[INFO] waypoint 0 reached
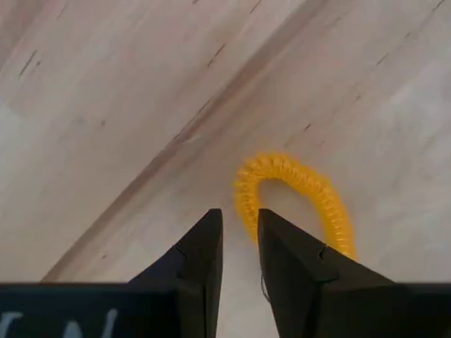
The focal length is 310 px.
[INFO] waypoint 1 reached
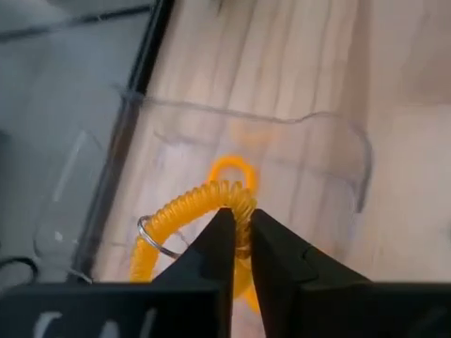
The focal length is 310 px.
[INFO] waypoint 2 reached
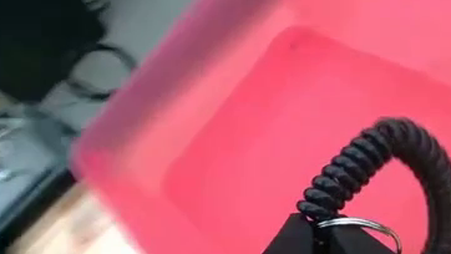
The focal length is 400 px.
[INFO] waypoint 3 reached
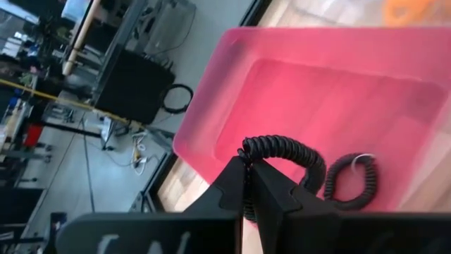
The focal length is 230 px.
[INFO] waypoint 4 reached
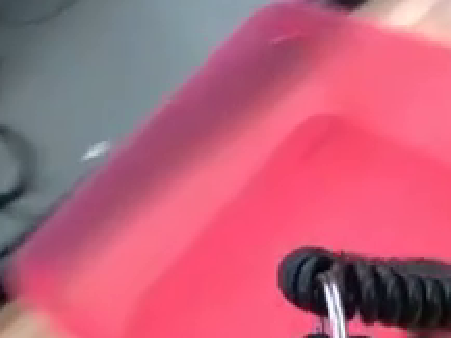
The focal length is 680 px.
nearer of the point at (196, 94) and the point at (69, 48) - the point at (196, 94)
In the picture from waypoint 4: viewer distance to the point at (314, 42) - 33.5 cm
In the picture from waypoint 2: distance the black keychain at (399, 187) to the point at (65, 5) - 235.5 cm
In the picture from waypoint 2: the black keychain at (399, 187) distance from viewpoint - 21.2 cm
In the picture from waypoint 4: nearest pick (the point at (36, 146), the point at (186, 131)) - the point at (186, 131)
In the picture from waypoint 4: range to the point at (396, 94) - 32.4 cm
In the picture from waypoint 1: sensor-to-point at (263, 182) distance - 29.4 cm
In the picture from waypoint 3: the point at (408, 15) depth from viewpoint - 22.0 cm
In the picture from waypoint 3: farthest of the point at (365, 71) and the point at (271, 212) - the point at (365, 71)
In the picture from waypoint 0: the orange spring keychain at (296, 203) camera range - 12.3 cm
